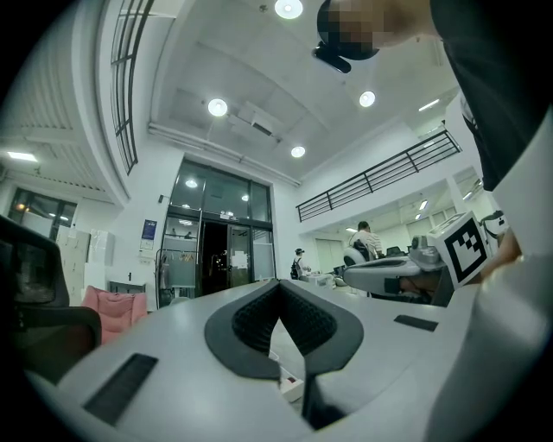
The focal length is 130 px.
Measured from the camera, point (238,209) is 458.2 cm away.
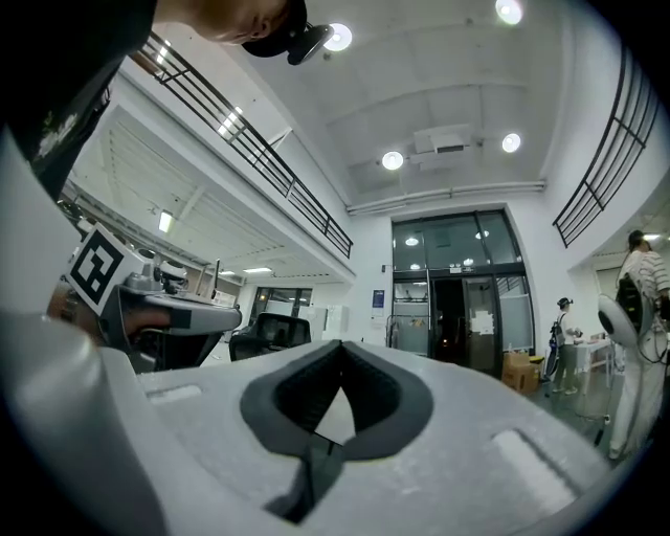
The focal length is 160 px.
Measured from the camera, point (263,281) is 608.5 cm away.
